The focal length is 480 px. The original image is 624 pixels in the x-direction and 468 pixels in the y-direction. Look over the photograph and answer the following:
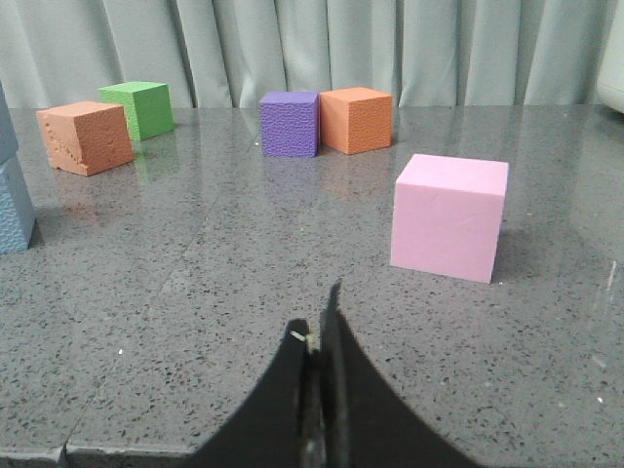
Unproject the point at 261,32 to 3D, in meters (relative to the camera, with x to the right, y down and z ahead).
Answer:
(-0.070, -0.283, 0.718)

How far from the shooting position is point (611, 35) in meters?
0.624

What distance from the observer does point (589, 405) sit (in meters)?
0.209

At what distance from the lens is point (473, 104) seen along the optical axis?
2.445 feet

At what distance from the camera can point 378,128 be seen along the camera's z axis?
541 millimetres

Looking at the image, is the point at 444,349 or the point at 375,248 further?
the point at 375,248

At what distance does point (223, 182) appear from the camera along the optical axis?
464 millimetres

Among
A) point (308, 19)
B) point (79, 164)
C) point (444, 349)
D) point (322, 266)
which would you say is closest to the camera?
point (444, 349)

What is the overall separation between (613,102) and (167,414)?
65.8cm

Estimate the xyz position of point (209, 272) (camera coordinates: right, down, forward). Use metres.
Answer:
(-0.066, 0.033, 0.316)

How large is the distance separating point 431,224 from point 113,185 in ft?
1.037

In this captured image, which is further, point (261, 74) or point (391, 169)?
point (261, 74)

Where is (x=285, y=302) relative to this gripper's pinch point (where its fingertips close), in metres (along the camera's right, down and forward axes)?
(-0.017, 0.015, 0.167)

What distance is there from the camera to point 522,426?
200 millimetres

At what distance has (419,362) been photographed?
0.235 meters

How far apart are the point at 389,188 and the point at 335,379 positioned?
368mm

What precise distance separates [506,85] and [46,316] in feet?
2.249

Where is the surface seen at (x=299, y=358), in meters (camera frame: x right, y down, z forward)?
(-0.002, 0.026, 0.092)

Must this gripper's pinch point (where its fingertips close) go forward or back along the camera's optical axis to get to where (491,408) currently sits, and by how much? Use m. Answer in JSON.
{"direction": "forward", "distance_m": 0.093}

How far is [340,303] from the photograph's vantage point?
0.281m

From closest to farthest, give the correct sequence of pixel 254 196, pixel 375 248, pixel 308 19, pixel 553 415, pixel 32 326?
pixel 553 415 → pixel 32 326 → pixel 375 248 → pixel 254 196 → pixel 308 19

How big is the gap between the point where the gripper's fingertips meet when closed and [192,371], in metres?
0.137

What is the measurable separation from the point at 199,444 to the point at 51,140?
0.411m

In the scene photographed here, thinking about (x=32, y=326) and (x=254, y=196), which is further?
(x=254, y=196)

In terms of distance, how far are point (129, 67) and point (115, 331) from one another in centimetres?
59.7

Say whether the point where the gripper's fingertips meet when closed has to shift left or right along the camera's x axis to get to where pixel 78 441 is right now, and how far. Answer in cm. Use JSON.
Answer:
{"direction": "left", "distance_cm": 9.8}

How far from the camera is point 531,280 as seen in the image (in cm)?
29.8
